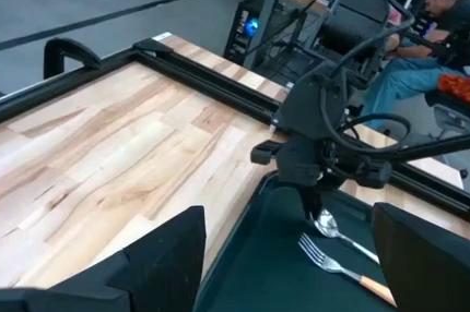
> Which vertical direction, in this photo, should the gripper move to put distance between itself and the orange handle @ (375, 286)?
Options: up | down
up
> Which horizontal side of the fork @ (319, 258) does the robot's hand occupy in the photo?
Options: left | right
left
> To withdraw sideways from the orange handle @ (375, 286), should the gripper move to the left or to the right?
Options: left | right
left
